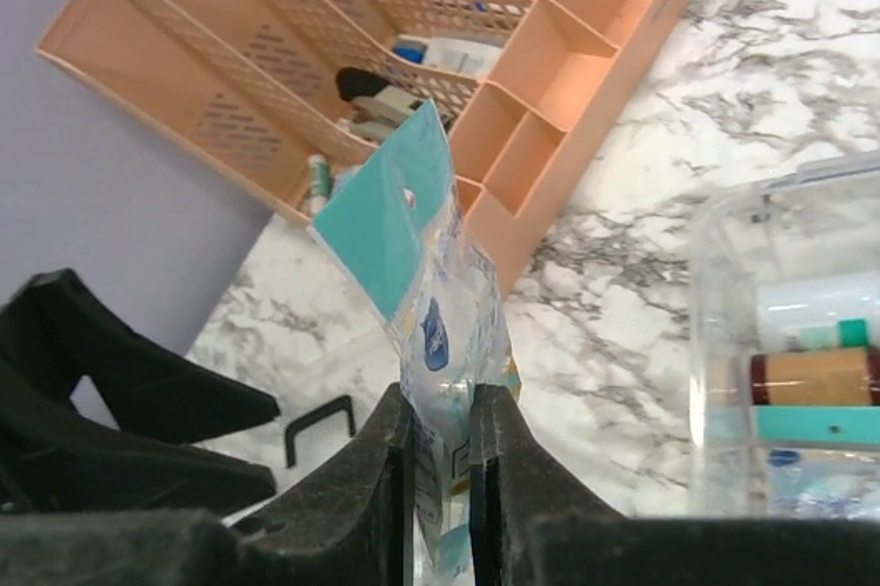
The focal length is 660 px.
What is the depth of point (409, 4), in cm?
66.3
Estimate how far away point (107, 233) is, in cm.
66.2
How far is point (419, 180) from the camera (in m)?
0.14
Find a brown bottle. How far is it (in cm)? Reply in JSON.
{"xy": [852, 377], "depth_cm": 33.7}
